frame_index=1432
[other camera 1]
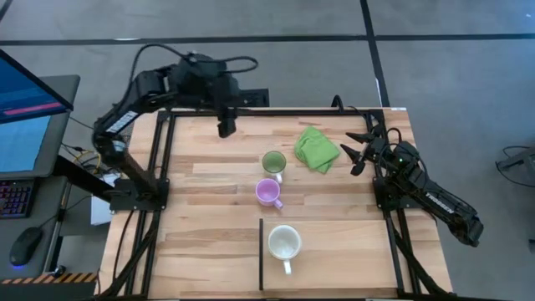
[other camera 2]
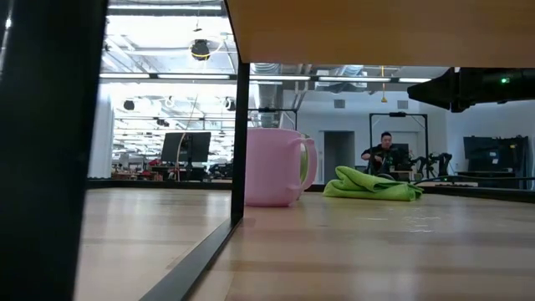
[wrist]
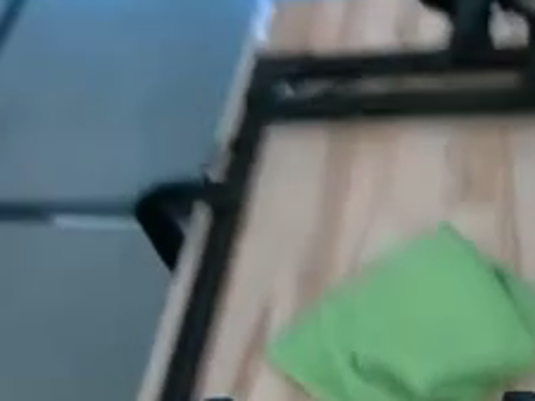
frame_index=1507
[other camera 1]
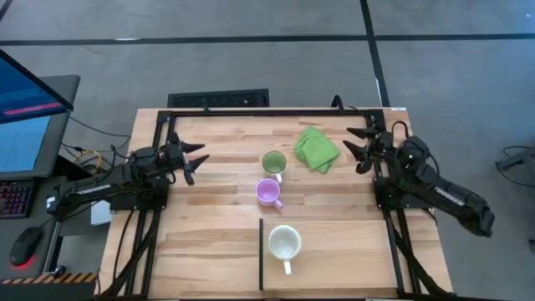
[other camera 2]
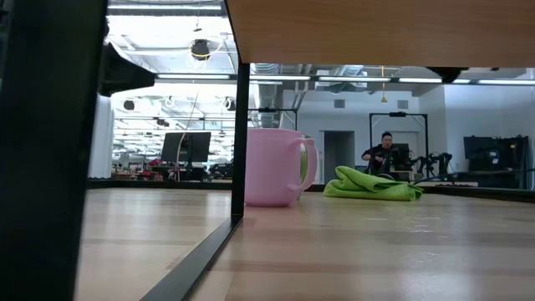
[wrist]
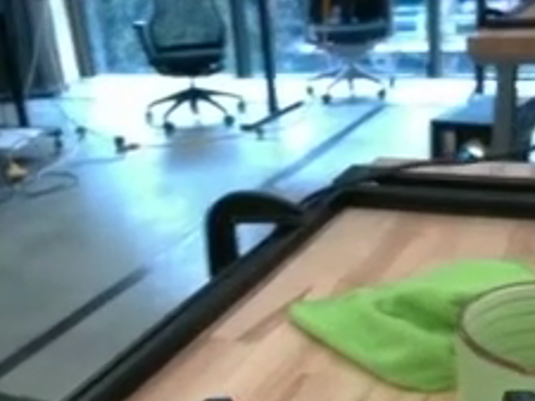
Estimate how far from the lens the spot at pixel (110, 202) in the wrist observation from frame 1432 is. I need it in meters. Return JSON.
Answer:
{"answer_m": 1.99}
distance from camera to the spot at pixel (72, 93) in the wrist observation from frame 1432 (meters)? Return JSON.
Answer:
{"answer_m": 2.30}
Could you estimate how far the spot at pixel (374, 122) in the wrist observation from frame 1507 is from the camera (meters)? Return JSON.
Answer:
{"answer_m": 4.74}
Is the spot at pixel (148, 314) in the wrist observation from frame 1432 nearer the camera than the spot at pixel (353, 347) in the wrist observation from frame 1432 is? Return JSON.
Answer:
{"answer": false}
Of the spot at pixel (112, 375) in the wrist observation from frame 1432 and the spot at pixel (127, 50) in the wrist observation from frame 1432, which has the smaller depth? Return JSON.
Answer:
{"answer": "spot at pixel (112, 375) in the wrist observation from frame 1432"}
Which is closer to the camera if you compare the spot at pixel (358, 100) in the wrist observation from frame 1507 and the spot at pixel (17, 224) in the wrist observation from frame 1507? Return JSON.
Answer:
{"answer": "spot at pixel (17, 224) in the wrist observation from frame 1507"}
